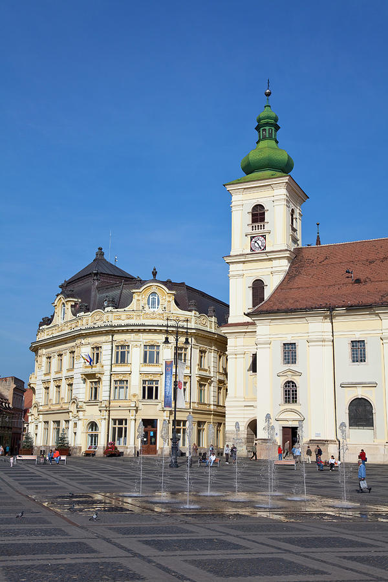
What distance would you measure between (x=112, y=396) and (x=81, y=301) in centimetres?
1232

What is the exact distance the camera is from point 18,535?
1259cm

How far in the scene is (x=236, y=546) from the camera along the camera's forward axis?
1164 centimetres

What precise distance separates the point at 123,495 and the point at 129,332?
132 feet

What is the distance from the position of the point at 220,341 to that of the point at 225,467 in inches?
1064

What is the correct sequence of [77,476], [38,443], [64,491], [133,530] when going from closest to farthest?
[133,530] → [64,491] → [77,476] → [38,443]

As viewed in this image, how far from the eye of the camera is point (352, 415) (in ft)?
150

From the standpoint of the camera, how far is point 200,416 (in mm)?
62719

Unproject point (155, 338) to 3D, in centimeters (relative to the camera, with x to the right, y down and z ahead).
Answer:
(-362, 447, 6134)

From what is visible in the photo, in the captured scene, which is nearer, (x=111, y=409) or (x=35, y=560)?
(x=35, y=560)

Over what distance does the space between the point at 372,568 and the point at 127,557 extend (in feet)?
12.4

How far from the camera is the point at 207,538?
40.7ft

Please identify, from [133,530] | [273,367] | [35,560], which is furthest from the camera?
[273,367]

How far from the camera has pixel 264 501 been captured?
20047mm

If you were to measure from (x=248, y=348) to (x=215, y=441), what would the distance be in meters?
14.5

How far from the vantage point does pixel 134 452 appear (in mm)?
54906

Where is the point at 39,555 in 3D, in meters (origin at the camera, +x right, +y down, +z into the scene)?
(-2.49, 4.25, 10.49)

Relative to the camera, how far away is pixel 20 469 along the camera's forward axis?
38781mm

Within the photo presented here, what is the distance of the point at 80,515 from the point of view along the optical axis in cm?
1573

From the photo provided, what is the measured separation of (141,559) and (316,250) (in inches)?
1829

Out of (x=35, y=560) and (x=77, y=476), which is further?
(x=77, y=476)

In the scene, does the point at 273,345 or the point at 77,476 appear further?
the point at 273,345

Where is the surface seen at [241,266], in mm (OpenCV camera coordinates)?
(4125, -2104, 56562)
